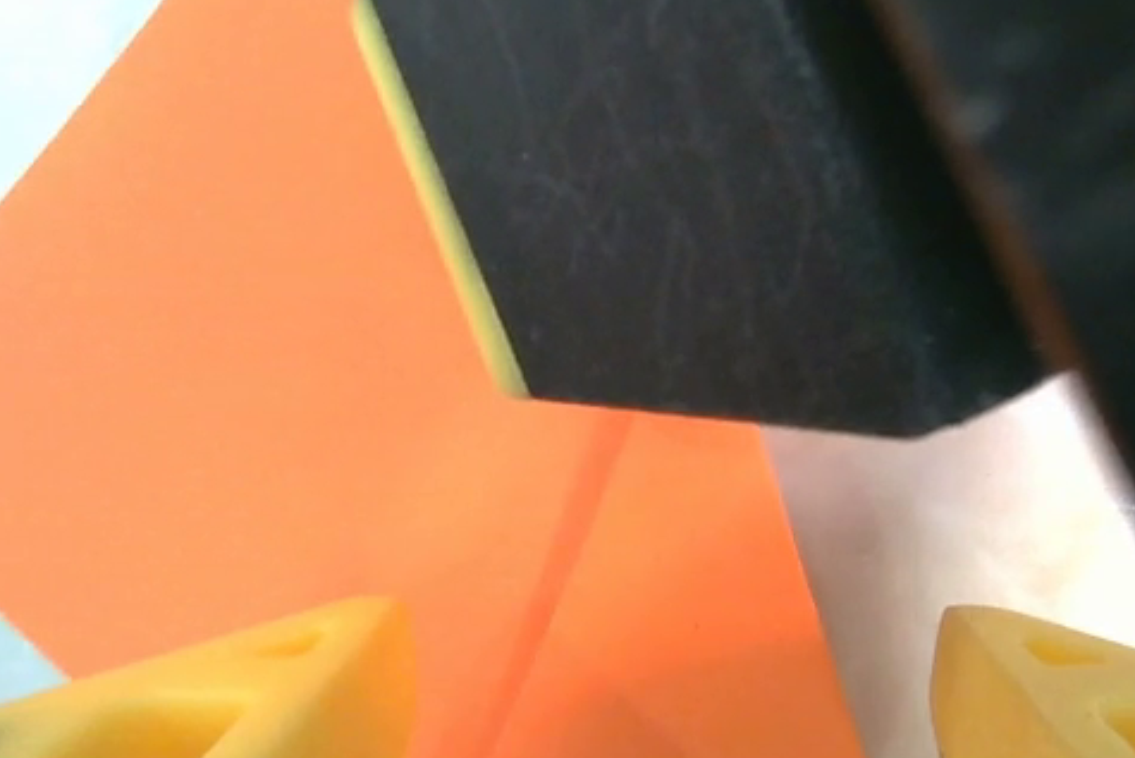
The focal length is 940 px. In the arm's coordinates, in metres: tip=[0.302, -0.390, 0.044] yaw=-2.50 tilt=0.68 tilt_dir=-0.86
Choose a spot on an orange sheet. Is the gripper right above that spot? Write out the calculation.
Orange sheet: at (213, 414)
Where the gripper would land: (686, 617)
Error right in the image ~ -0.068 m
Error up in the image ~ 0.026 m
Image right, in the arm's axes = (cos(yaw), sin(yaw)) = (cos(-2.50), sin(-2.50)) = (-0.801, -0.598)
Image up, in the arm's axes = (-sin(yaw), cos(yaw)) = (0.598, -0.801)
Move = error right * image right + error up * image up = -0.068 * (-0.801, -0.598) + 0.026 * (0.598, -0.801) = (0.070, 0.020) m
New position = tip + move = (0.302, -0.390) + (0.070, 0.020) = (0.372, -0.370) m
Distance to move = sqrt(0.070**2 + 0.020**2) = 0.073 m
Lined up (within 0.02 m)? 0.073 >= 0.02, so no
